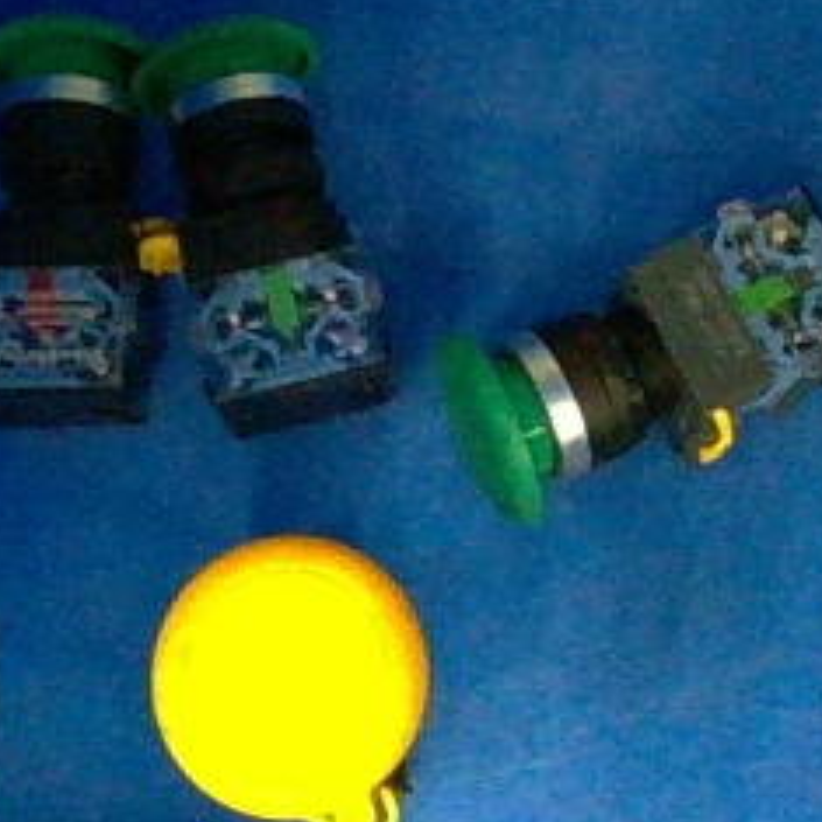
### is the yellow button over 0.021 m wide
Yes

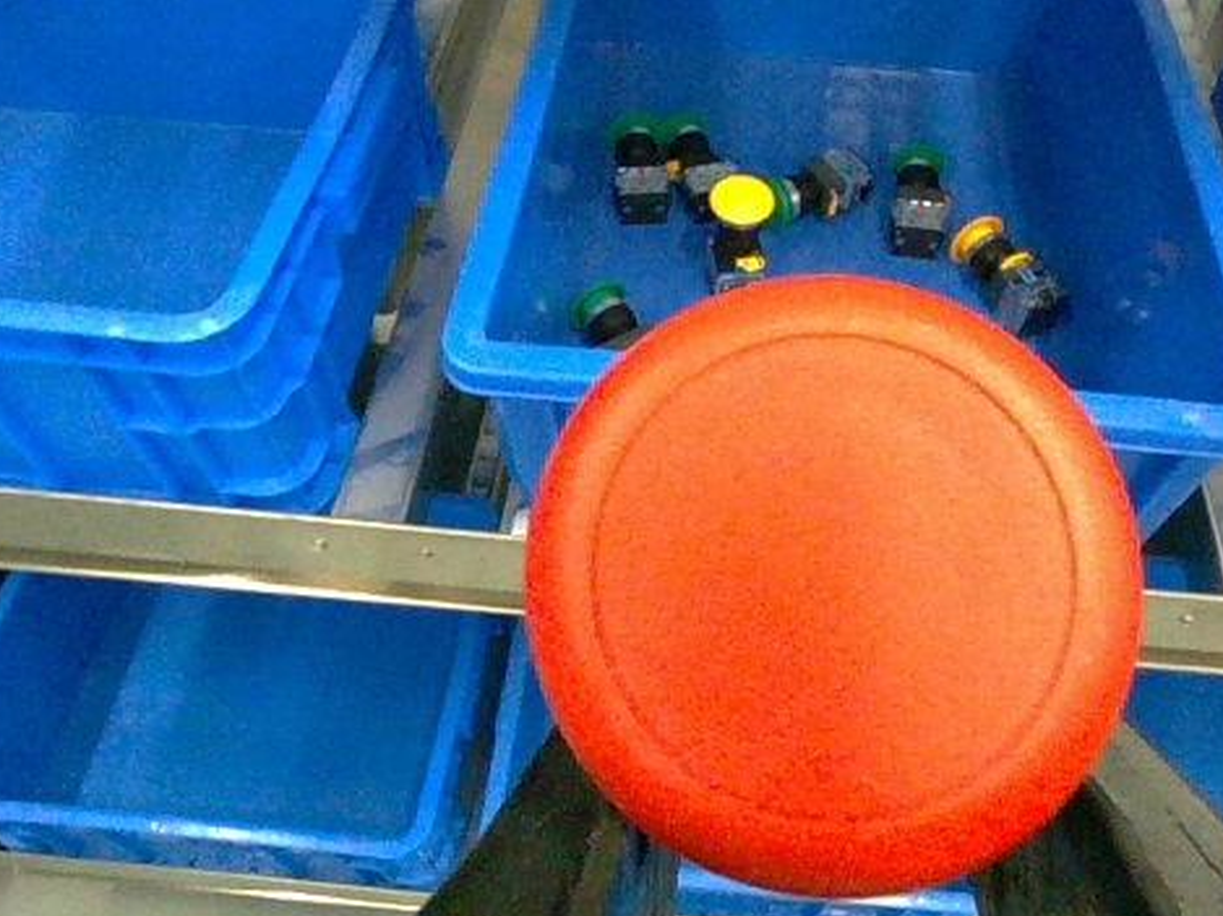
### is the red button located at (830, 580) over 0.09 m wide
No

